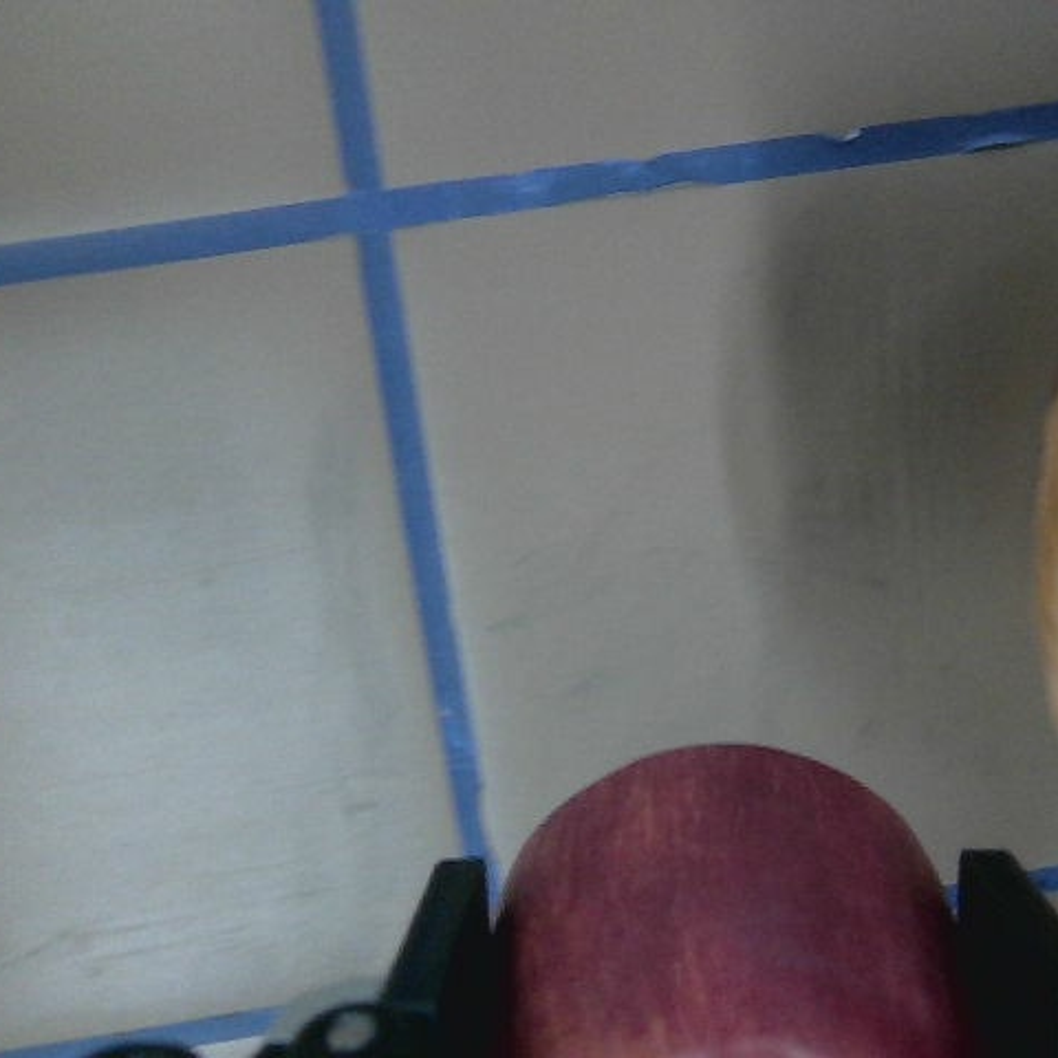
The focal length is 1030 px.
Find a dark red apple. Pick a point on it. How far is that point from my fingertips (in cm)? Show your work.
Where the fingertips would meet: pixel (719, 898), depth: about 16.0 cm
Dark red apple: pixel (724, 902), depth: about 12.8 cm
Ahead = object depth - fingertip depth = 12.8 - 16.0 = -3.2 cm
Right of the fingertips: about -0.2 cm
Down from the fingertips: about -1.1 cm
Distance = sqrt(ahead^2 + right^2 + down^2) = sqrt((-3.2)^2 + (-0.2)^2 + (-1.1)^2) = 3.4 cm
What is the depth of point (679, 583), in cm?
30.2
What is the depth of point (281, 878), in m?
0.314
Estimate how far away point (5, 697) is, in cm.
29.2
